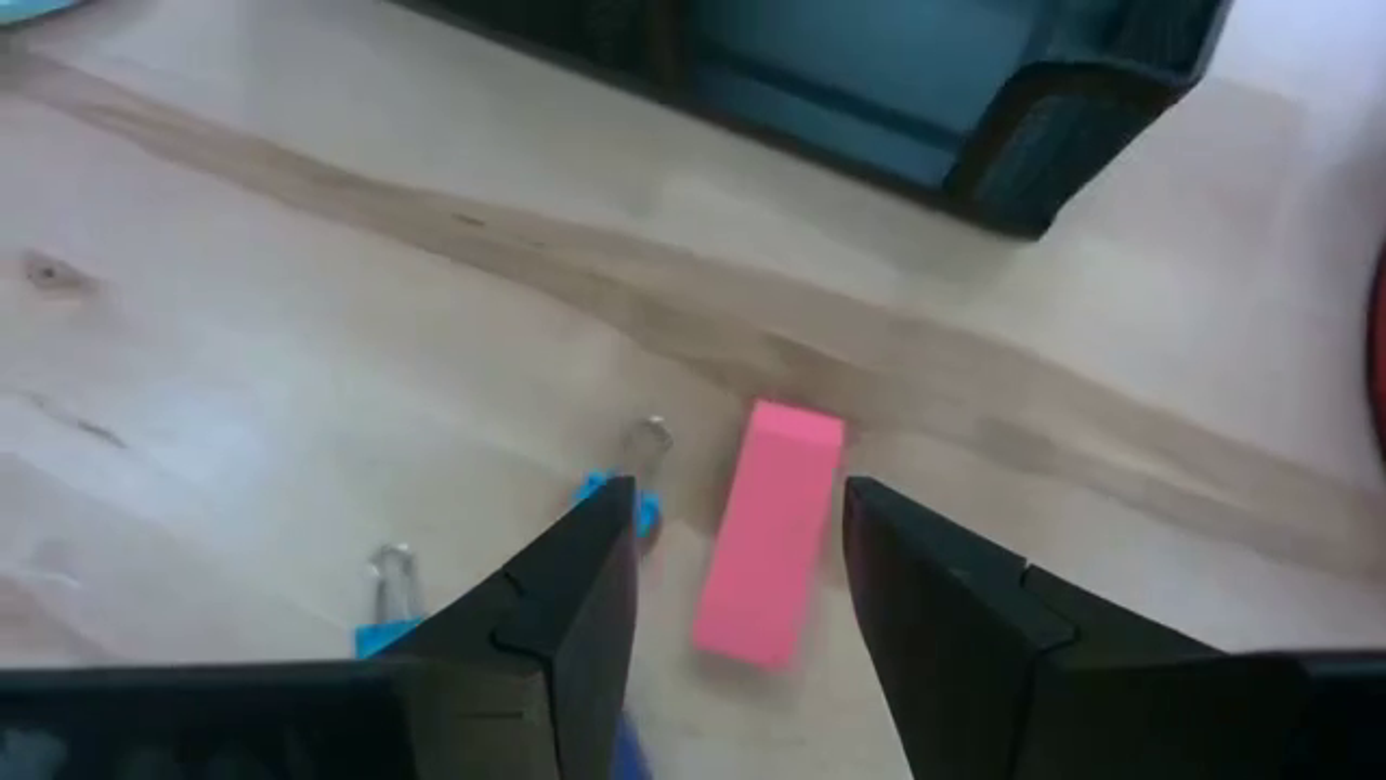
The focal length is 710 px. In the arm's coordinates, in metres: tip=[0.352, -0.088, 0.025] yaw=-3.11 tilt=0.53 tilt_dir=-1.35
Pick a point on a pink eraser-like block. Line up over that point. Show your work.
Pink eraser-like block: at (759, 588)
Where the gripper would land: (761, 505)
Gap right in the image ≈ -0.001 m
Gap up in the image ≈ -0.016 m
Image right, in the arm's axes = (cos(yaw), sin(yaw)) = (cos(-3.11), sin(-3.11)) = (-1.000, -0.032)
Image up, in the arm's axes = (-sin(yaw), cos(yaw)) = (0.032, -1.000)
Move = gap right * image right + gap up * image up = -0.001 * (-1.000, -0.032) + (-0.016) * (0.032, -1.000) = (0.000, 0.016) m
Goal = tip + move = (0.352, -0.088) + (0.000, 0.016) = (0.352, -0.072) m
Length of the move = sqrt(0.000^2 + 0.016^2) = 0.016 m
Lined up before moving (within 0.02 m)? 0.016 < 0.02, so yes
